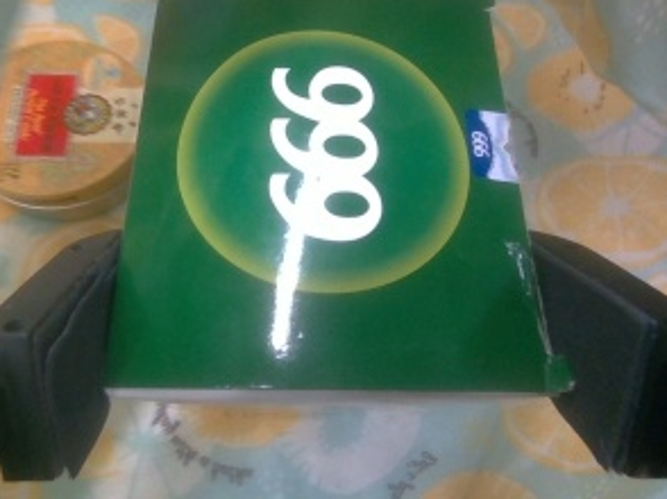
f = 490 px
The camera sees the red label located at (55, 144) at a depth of 19 centimetres.
